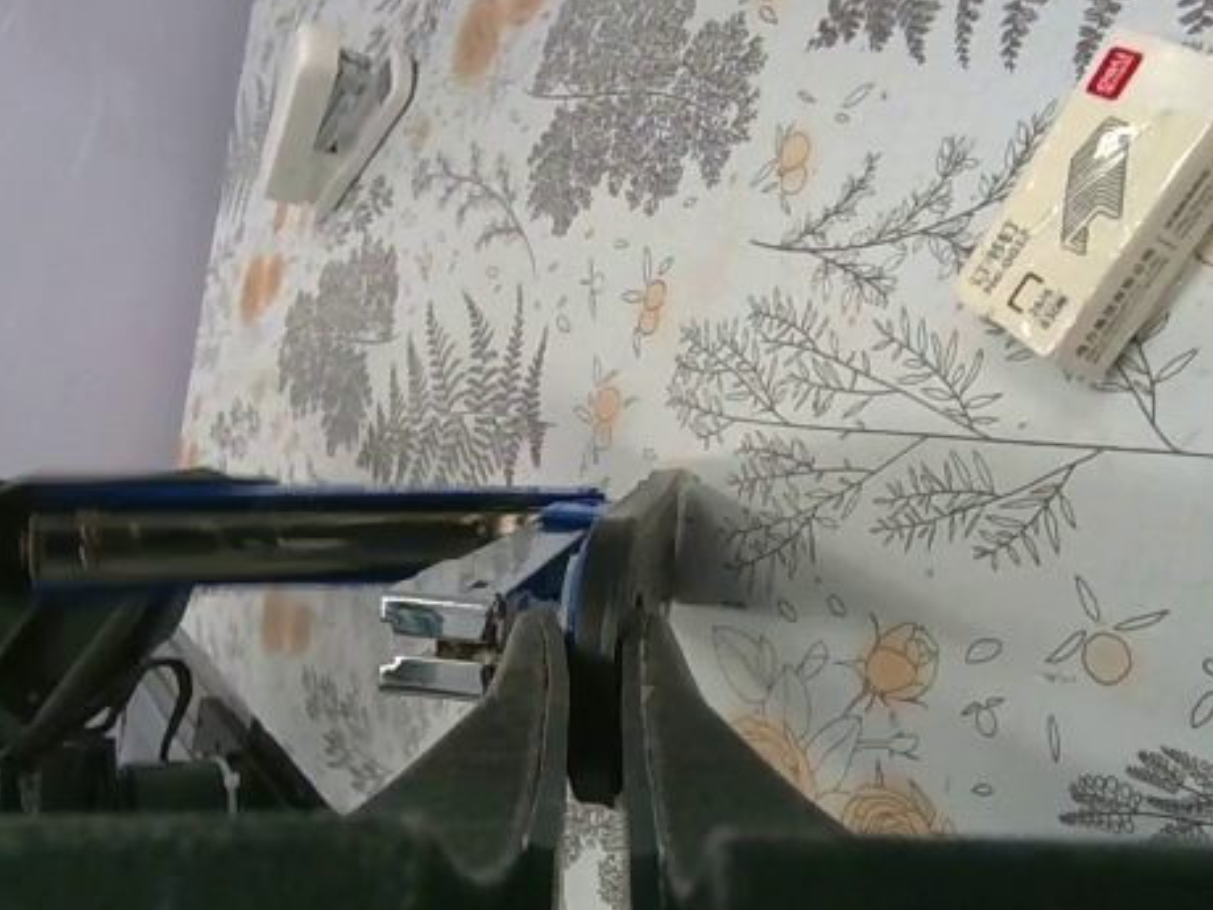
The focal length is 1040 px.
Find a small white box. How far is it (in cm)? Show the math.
Position in the image: (1153, 141)
Opposite edges: (1043, 143), (1196, 247)
Size in pixels = sqrt((1196 - 1043)^2 + (247 - 143)^2) = 185 px
Real size: about 3.2 cm
Distance from the camera = focal length * real size / size in pixels = 1040 * 3.2 / 185 = 18.0 cm
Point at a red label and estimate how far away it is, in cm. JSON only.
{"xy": [1119, 61], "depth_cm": 17.8}
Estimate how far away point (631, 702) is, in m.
0.108
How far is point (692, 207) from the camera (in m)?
0.297
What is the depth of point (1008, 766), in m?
0.200
